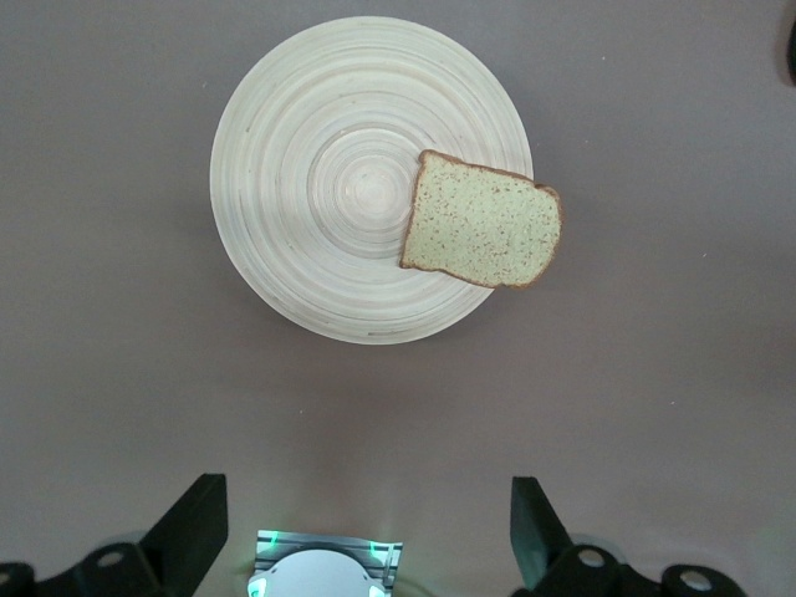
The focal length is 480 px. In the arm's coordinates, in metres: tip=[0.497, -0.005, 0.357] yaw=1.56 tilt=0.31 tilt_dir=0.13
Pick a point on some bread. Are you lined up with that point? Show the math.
Bread: at (485, 224)
Where the gripper would land: (374, 230)
Error right in the image ≈ 0.106 m
Error up in the image ≈ 0.012 m
Image right, in the arm's axes = (cos(yaw), sin(yaw)) = (cos(1.56), sin(1.56)) = (0.011, 1.000)
Image up, in the arm's axes = (-sin(yaw), cos(yaw)) = (-1.000, 0.011)
Move = error right · image right + error up · image up = 0.106 · (0.011, 1.000) + 0.012 · (-1.000, 0.011) = (-0.011, 0.106) m
Goal = tip + move = (0.497, -0.005) + (-0.011, 0.106) = (0.486, 0.101) m
Distance to move = √((-0.011)² + 0.106²) = 0.107 m
Lined up (within 0.02 m)? 0.107 ≥ 0.02, so no
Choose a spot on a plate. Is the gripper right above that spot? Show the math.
Plate: at (327, 124)
Where the gripper would land: (374, 230)
Error right in the image ≈ -0.039 m
Error up in the image ≈ 0.103 m
Image right, in the arm's axes = (cos(yaw), sin(yaw)) = (cos(1.56), sin(1.56)) = (0.011, 1.000)
Image up, in the arm's axes = (-sin(yaw), cos(yaw)) = (-1.000, 0.011)
Move = error right · image right + error up · image up = -0.039 · (0.011, 1.000) + 0.103 · (-1.000, 0.011) = (-0.103, -0.038) m
Goal = tip + move = (0.497, -0.005) + (-0.103, -0.038) = (0.394, -0.043) m
Distance to move = √((-0.103)² + (-0.038)²) = 0.110 m
Lined up (within 0.02 m)? 0.110 ≥ 0.02, so no
